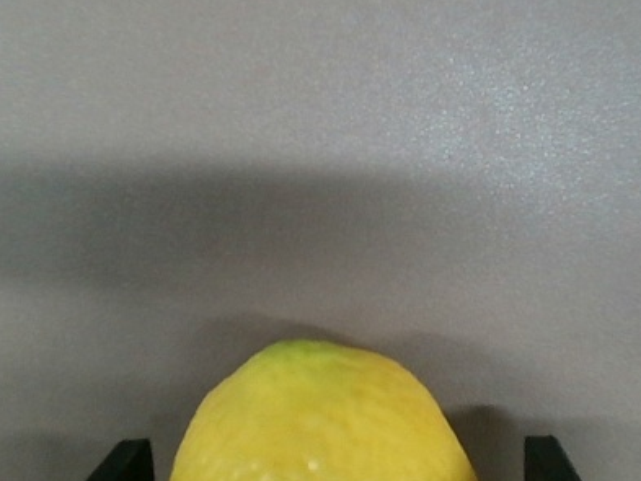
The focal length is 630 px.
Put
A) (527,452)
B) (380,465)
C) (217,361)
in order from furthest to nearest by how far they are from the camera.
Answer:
(217,361), (527,452), (380,465)

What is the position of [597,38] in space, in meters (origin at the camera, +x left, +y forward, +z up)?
(-0.067, 0.144, 0.049)

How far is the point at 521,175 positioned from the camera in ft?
0.492

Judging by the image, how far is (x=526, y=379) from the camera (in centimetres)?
15.5

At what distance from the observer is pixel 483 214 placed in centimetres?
15.2

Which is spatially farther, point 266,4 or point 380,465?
point 266,4

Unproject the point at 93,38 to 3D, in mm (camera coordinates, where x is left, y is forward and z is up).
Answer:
(55, 157, 49)

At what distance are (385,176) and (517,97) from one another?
0.123 feet

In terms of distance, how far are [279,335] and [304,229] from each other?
2.7cm

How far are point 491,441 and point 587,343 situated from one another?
0.114ft

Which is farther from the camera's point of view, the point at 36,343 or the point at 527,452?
the point at 36,343

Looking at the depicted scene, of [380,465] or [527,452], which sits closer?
[380,465]

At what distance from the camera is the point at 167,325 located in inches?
6.41

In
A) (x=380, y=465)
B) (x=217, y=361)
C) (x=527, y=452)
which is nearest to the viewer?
(x=380, y=465)

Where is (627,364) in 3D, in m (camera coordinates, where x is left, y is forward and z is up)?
(-0.077, 0.152, -0.031)

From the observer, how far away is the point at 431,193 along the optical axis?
15.3 centimetres

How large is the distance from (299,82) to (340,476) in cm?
9.0

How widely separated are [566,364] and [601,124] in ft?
0.197

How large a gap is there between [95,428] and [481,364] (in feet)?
0.326

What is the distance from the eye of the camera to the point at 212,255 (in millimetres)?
160

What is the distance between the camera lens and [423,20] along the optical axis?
0.486 ft

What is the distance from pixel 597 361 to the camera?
0.153m

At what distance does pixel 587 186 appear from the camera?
14.9cm
